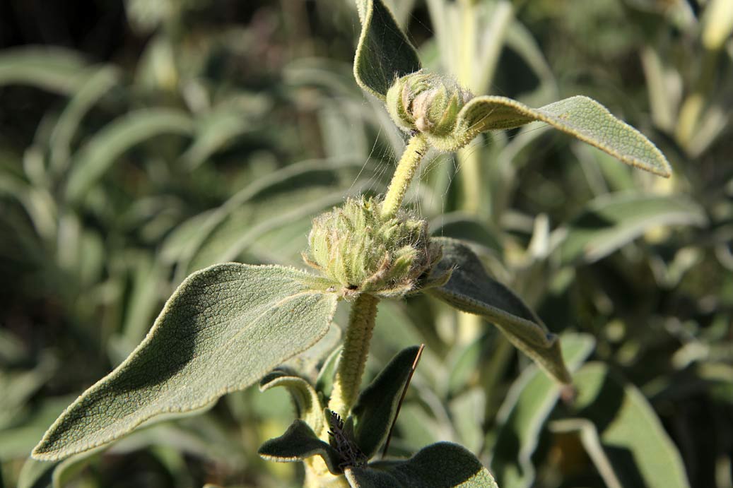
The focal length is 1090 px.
camera depth of the flower bud at x=370, y=248 (m): 0.213
the flower bud at x=370, y=248 span (m): 0.026
